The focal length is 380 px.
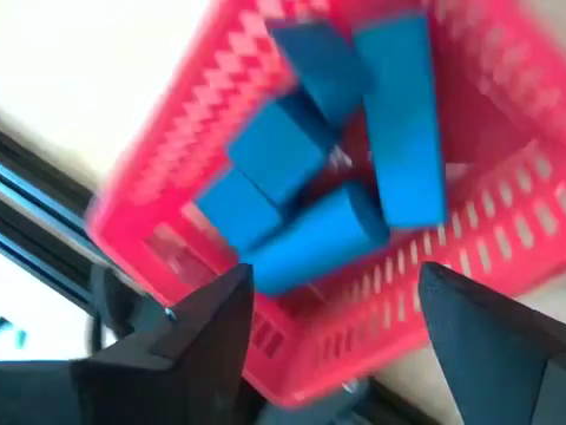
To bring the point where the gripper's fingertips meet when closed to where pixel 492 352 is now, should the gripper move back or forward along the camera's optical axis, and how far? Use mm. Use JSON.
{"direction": "back", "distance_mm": 38}

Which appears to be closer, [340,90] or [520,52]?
[520,52]

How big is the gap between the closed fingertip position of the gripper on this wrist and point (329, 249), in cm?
3.9

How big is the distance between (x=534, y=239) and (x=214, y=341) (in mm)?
97

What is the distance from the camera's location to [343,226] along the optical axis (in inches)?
5.54

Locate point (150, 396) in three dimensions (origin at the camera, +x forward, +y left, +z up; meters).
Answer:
(0.049, 0.017, -0.023)

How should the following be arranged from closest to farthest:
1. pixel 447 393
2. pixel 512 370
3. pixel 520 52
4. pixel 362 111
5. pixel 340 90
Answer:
1. pixel 512 370
2. pixel 520 52
3. pixel 340 90
4. pixel 362 111
5. pixel 447 393

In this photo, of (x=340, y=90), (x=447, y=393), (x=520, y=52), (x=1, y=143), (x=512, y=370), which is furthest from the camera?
(x=1, y=143)

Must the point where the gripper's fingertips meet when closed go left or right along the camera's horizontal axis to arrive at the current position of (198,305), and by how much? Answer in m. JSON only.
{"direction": "left", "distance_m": 0.034}

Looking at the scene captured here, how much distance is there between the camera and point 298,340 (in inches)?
6.97

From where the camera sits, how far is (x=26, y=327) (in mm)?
303

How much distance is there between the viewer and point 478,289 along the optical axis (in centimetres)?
8.4

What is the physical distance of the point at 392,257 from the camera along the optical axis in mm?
163

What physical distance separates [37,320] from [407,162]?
11.62 inches

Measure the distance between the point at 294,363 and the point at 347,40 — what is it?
0.133 meters

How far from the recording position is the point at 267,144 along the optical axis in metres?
0.135

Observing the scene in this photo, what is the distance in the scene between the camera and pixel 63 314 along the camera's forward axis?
10.89 inches

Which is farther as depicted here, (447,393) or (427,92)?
(447,393)

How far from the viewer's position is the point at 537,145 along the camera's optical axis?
0.126 meters

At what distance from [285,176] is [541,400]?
9.9cm

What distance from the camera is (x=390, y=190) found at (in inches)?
5.24

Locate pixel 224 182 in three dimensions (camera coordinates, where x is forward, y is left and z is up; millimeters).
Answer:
(150, 22, 12)

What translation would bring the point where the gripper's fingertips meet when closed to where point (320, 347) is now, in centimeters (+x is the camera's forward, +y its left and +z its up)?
(5.7, 0.1, -3.9)

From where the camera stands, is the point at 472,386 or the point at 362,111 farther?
the point at 362,111

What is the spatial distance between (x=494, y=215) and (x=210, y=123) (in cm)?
10.6

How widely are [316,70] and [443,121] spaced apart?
0.057 metres

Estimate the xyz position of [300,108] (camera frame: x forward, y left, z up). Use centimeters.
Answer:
(13.3, -0.6, 3.6)
